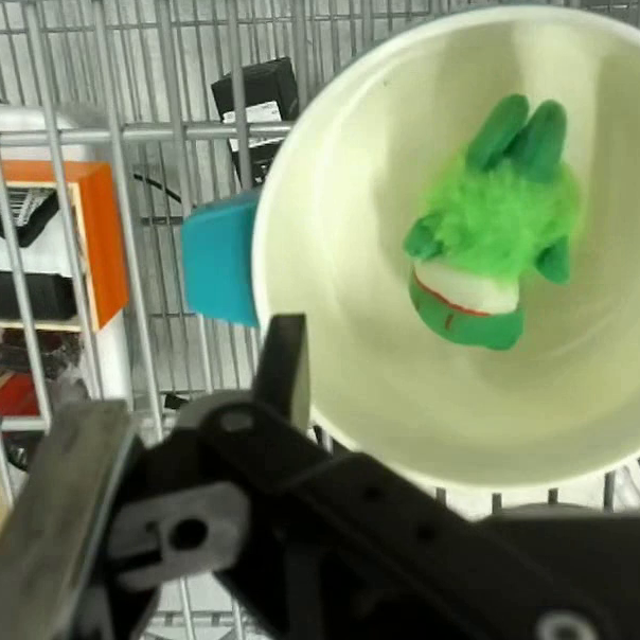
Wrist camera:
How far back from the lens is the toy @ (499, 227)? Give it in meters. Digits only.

0.214

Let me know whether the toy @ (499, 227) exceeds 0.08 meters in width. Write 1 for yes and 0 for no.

0

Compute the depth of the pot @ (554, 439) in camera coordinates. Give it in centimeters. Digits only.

21.9

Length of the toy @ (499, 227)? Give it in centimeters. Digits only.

6.4

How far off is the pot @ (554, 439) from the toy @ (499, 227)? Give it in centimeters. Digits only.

6.2

